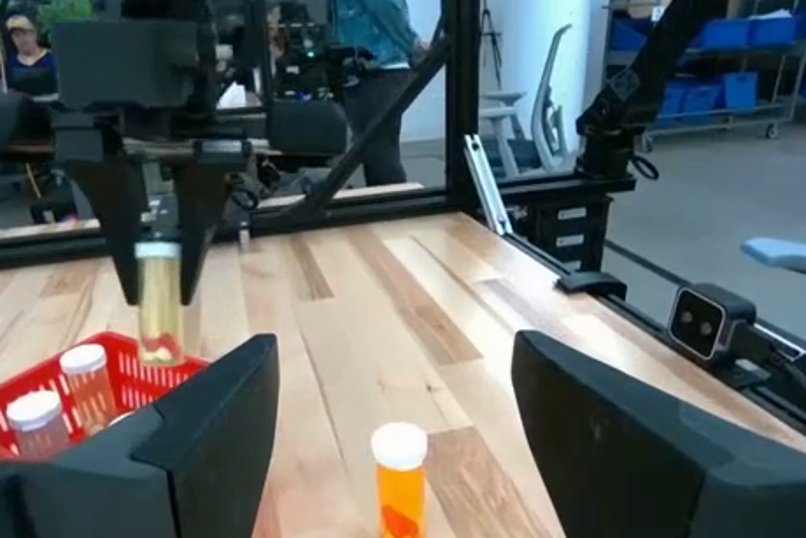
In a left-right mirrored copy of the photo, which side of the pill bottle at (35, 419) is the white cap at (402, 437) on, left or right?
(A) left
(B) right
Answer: A
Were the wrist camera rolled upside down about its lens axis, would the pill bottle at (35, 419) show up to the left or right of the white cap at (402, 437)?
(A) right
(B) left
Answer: A
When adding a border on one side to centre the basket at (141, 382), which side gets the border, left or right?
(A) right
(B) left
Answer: B
